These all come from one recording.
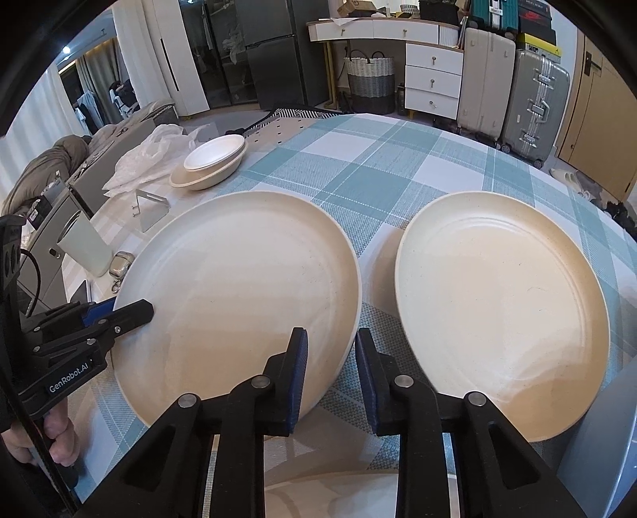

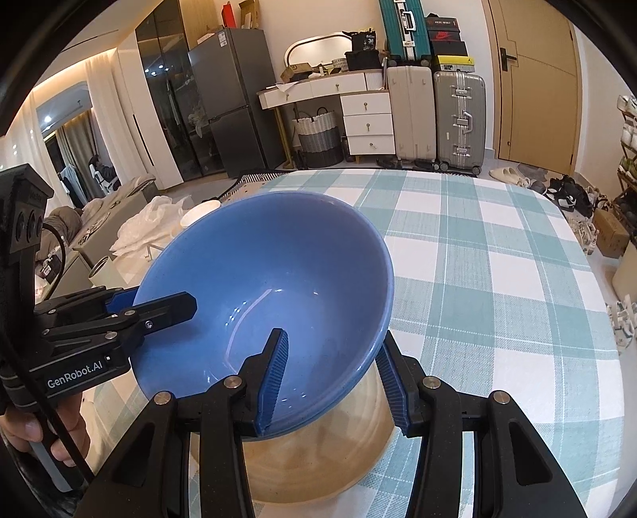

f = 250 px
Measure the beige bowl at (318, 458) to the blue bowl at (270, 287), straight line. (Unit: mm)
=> The estimated distance from the blue bowl at (270, 287) to the beige bowl at (318, 458) is 151 millimeters.
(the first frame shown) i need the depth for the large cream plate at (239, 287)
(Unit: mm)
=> The estimated depth of the large cream plate at (239, 287) from the camera is 180 millimeters.
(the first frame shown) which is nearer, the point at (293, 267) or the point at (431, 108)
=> Looking at the point at (293, 267) and the point at (431, 108), the camera sits closer to the point at (293, 267).
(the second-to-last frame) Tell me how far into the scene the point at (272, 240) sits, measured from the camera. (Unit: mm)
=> The camera sees the point at (272, 240) at a depth of 192 millimeters.
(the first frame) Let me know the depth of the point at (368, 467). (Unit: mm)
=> Relative to the camera, the point at (368, 467) sits at a depth of 113 millimeters.
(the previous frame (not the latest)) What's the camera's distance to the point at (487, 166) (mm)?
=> The point at (487, 166) has a depth from the camera of 262 millimeters.
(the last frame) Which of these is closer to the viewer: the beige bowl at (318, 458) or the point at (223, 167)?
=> Of the beige bowl at (318, 458) and the point at (223, 167), the shallower in depth is the beige bowl at (318, 458).
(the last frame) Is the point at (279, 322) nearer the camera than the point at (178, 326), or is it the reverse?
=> Between the point at (279, 322) and the point at (178, 326), the one more in the foreground is the point at (178, 326).
